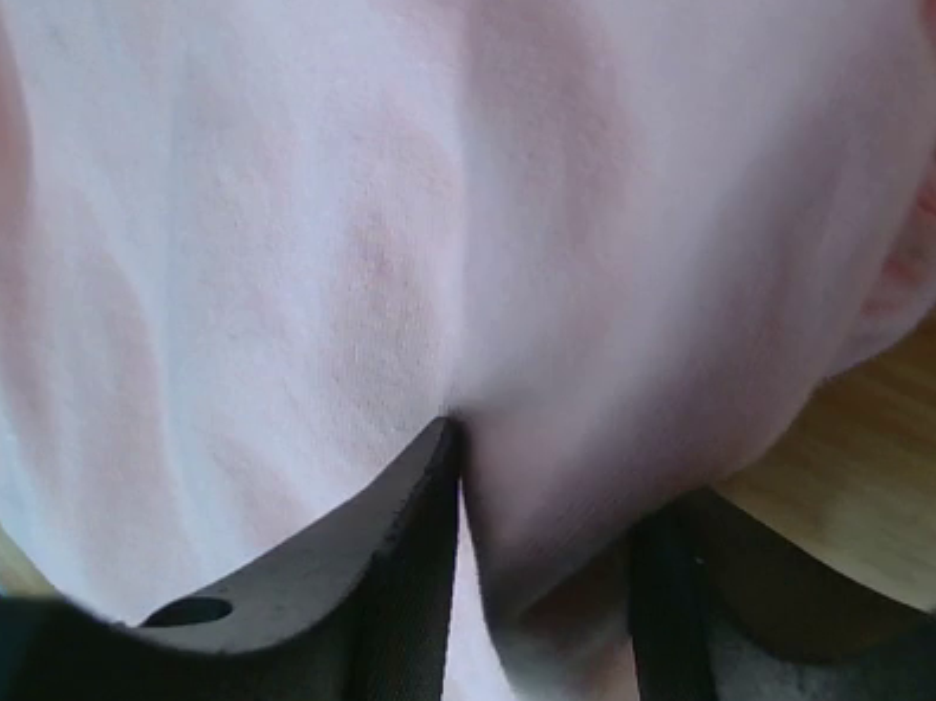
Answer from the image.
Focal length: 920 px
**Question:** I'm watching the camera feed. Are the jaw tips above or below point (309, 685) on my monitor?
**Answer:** above

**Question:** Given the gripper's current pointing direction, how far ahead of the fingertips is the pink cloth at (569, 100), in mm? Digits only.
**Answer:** 9

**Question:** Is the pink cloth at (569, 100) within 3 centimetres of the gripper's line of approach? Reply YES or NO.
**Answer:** NO

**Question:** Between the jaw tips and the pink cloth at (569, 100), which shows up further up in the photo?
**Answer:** the pink cloth at (569, 100)

